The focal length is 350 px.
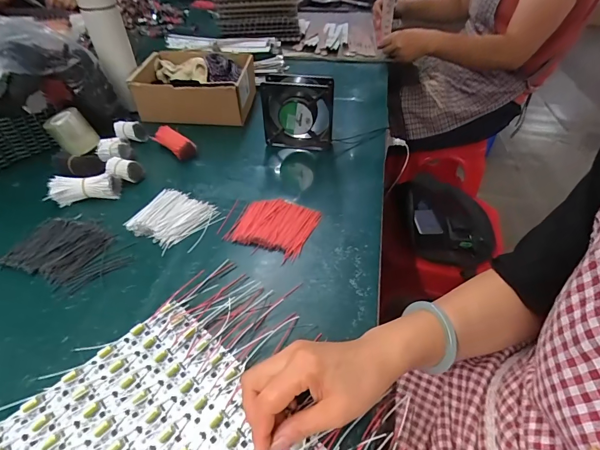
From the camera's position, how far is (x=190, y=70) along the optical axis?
0.740 m

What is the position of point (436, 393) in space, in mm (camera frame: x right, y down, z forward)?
(151, 186, 390)

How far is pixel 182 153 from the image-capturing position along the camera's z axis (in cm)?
61.3

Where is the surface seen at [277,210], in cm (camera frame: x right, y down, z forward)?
(-3.3, -2.1, 50.7)

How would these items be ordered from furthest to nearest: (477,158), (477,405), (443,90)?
(477,158) → (443,90) → (477,405)

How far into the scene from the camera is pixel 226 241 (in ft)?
1.576

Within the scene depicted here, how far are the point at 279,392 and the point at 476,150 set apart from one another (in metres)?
1.127

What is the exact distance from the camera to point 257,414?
0.284 meters

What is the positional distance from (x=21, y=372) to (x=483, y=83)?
3.839ft

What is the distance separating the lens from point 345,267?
0.442 meters

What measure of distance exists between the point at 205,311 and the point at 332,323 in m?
0.141

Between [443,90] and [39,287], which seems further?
[443,90]

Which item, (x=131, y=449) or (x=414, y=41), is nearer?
(x=131, y=449)

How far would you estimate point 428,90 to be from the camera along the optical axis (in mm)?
1064

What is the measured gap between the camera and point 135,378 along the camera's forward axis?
0.341 m

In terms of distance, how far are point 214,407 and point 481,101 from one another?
3.433 feet

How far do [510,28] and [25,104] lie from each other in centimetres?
104.4

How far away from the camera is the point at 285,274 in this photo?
0.435 m

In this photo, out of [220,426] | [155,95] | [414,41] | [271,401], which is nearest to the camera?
[271,401]

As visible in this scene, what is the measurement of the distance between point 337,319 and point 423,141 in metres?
0.859

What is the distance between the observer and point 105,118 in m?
0.661

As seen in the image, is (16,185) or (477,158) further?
(477,158)

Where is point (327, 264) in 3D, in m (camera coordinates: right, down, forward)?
(0.034, 0.050, 0.446)
